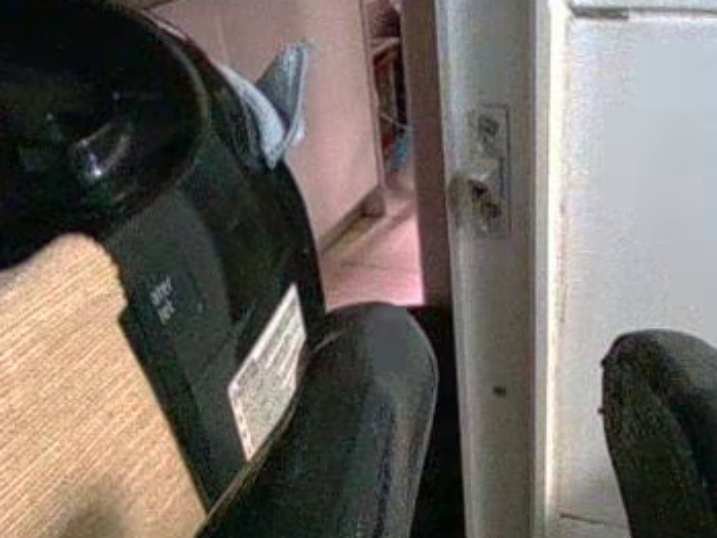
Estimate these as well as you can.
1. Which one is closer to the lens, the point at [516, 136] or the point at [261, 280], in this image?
the point at [261, 280]
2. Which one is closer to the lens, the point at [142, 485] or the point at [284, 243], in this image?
the point at [142, 485]
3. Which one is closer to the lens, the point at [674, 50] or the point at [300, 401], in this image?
the point at [300, 401]
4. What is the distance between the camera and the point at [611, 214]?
0.346 m
